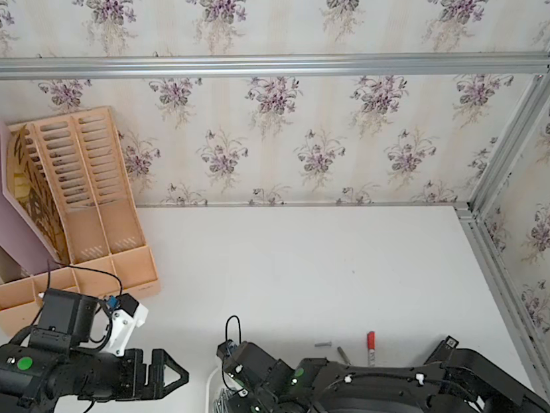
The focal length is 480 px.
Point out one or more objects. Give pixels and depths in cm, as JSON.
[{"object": "patterned brown book", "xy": [30, 187], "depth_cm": 99.4}]
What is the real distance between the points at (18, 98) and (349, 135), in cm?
74.2
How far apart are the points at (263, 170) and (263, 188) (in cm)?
6.0
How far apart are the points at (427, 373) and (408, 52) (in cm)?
71.6
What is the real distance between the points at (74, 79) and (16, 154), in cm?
20.5
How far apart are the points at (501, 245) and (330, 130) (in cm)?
51.7
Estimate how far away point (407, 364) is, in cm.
95.5
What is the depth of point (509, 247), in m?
1.171
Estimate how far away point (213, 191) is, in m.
1.239
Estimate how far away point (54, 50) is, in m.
0.967
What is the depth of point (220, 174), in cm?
120.5
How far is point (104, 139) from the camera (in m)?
1.079
